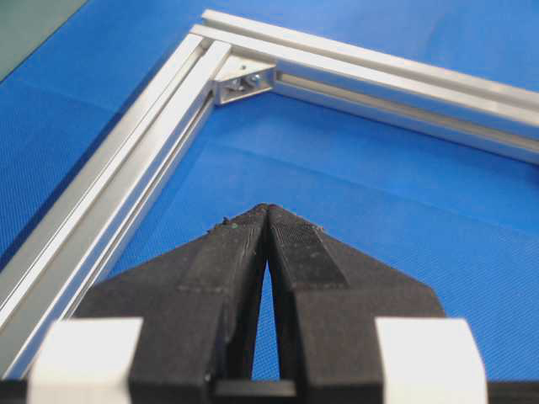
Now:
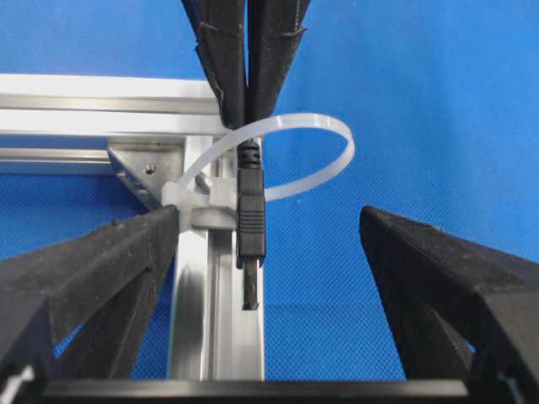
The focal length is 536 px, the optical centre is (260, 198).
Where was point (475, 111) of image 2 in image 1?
out of view
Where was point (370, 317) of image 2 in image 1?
out of view
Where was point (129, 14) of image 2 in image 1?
[536, 65]
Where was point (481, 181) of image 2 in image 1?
out of view
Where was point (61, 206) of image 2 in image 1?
[502, 172]
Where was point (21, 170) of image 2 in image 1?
[476, 142]
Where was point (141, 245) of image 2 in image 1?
on the gripper
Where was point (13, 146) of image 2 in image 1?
[486, 124]
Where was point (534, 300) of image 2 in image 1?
on the gripper
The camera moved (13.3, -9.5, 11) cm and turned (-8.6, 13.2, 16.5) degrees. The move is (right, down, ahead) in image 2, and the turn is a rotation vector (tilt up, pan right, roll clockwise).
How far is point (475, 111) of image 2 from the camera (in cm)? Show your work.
Same point in image 1: out of view, so can't triangulate
Depth ≈ 25.8 cm
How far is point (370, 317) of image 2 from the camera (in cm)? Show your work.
Same point in image 1: out of view, so can't triangulate
Depth ≈ 20.2 cm
